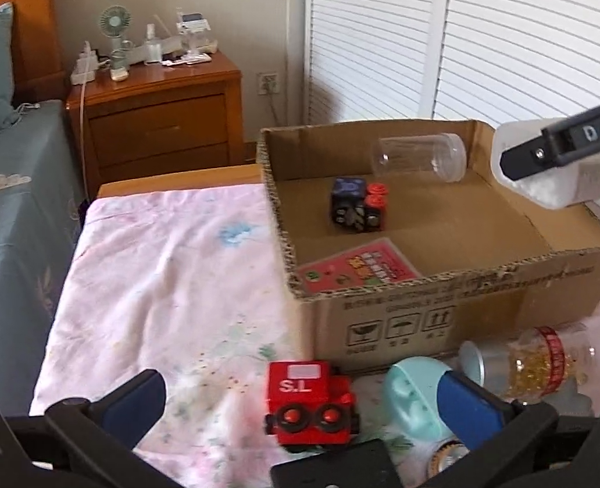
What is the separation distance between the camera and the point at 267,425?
0.225 meters

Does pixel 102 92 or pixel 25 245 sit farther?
pixel 102 92

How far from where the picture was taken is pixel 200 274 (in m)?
0.352

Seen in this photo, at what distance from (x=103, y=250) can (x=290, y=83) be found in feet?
4.451

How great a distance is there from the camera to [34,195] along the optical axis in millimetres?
680

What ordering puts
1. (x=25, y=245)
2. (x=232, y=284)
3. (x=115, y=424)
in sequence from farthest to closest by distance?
(x=25, y=245) → (x=232, y=284) → (x=115, y=424)

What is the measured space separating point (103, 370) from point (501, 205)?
393 millimetres

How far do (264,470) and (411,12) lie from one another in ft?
3.113

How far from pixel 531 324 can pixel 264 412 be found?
199 millimetres

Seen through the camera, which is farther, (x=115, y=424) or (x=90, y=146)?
(x=90, y=146)

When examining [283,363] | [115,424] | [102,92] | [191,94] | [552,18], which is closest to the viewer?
[115,424]

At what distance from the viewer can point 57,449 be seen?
0.075 metres

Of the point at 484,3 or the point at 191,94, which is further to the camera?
the point at 191,94

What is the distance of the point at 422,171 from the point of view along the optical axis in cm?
46.3

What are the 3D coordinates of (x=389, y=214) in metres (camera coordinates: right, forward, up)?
(0.083, 0.396, 0.028)

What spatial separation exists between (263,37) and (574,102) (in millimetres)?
1185

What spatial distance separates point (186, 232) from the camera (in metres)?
0.395

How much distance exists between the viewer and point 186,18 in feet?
3.658

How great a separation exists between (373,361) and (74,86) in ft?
3.883

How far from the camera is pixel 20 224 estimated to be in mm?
596

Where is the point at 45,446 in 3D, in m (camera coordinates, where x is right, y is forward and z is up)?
(-0.056, 0.075, -0.043)

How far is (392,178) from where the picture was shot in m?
0.452

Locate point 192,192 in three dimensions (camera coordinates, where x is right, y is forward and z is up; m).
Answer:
(-0.115, 0.453, 0.056)
